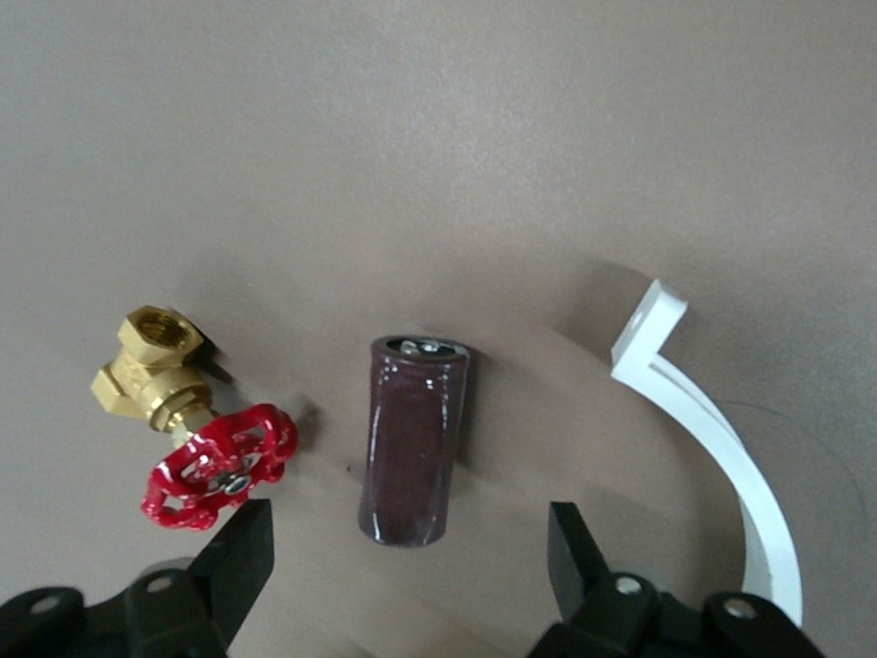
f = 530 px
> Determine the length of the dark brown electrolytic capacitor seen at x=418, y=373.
Estimated 6.6 cm.
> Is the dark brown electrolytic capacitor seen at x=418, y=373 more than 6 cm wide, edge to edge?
No.
